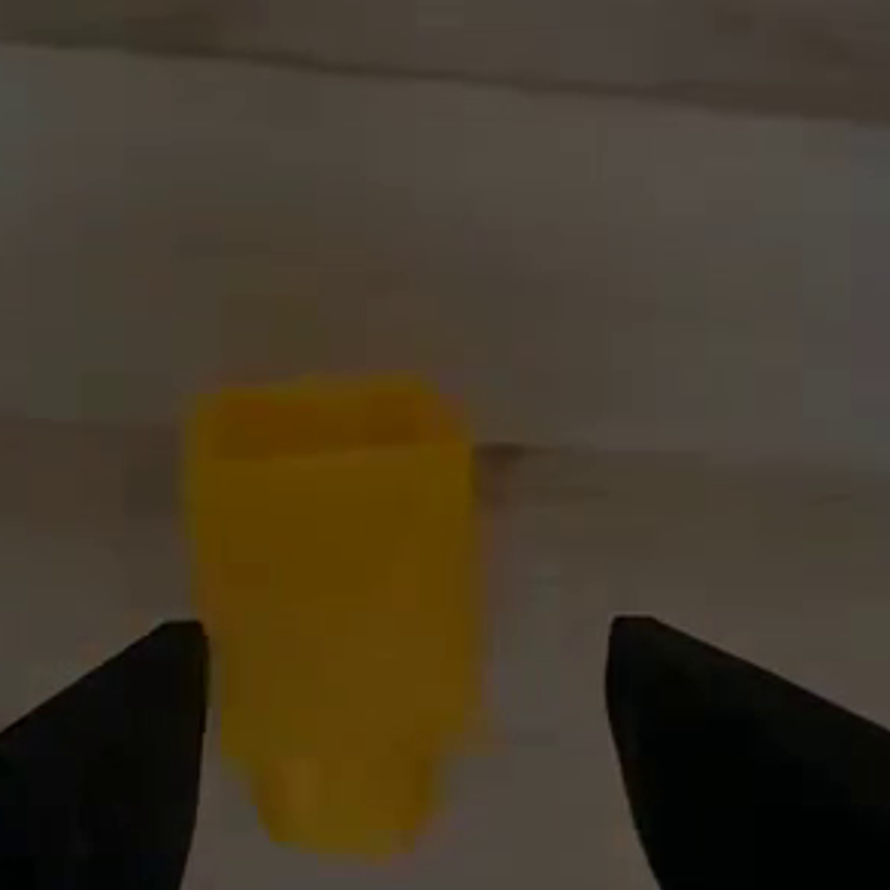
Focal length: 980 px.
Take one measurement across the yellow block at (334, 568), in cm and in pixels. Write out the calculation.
Real size ≈ 6.3 cm
Opposite edges: (323, 378), (352, 856)
Apparent size = √((352 − 323)² + (856 − 378)²) = 479 px
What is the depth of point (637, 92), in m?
0.126
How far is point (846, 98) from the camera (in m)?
0.129
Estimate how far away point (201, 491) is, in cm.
11.1
